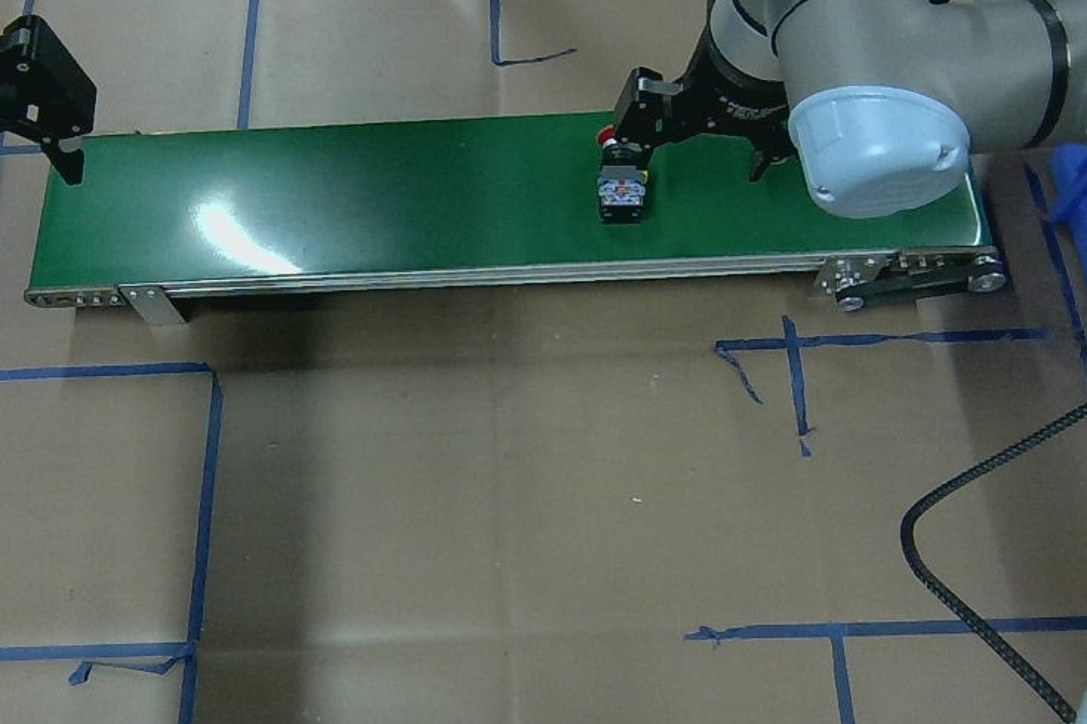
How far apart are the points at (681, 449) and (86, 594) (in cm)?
49.0
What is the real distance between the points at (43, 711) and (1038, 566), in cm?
76.3
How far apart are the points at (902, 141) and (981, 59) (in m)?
0.06
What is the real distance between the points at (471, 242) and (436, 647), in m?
0.33
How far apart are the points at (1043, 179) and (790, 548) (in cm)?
42.2
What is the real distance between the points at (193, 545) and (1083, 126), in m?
0.67
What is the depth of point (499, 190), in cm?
87.4
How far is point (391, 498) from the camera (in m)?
0.84
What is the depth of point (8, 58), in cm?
48.6
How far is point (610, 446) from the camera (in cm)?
84.4
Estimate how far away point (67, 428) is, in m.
0.88
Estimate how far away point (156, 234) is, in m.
0.87
